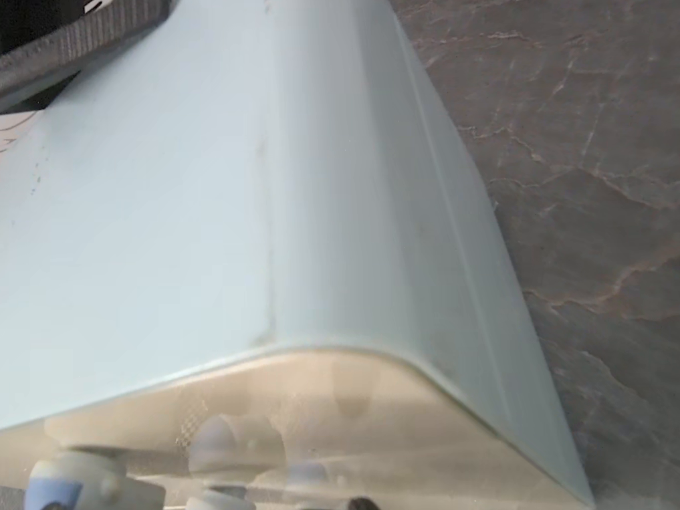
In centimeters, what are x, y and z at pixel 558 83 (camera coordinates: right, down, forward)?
(9.8, -7.7, 25.6)

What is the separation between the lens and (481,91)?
0.28 m

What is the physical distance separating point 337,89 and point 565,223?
0.17 meters

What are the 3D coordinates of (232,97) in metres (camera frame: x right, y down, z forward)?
(-0.020, -0.027, 0.080)

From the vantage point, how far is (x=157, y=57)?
0.11m

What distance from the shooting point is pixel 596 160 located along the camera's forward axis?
0.23m

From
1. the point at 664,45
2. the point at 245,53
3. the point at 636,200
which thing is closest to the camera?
the point at 245,53

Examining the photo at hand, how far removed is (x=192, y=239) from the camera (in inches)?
2.69

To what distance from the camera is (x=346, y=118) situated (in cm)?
7.5

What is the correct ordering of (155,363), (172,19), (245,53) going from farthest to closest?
(172,19) > (245,53) > (155,363)

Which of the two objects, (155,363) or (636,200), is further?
(636,200)

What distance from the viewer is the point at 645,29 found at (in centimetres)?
24.7

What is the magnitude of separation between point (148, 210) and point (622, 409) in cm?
17.6

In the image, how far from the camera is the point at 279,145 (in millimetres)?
68

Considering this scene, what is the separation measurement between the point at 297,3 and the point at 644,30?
215 mm

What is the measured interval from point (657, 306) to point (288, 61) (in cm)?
17.2

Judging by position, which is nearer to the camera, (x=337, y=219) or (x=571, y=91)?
(x=337, y=219)

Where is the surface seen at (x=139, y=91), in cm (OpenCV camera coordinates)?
(-5.1, -4.0, 10.7)

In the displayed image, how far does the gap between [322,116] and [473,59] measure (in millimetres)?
242

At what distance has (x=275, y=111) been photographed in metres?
0.07

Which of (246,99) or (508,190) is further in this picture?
(508,190)

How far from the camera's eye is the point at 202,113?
0.08 m
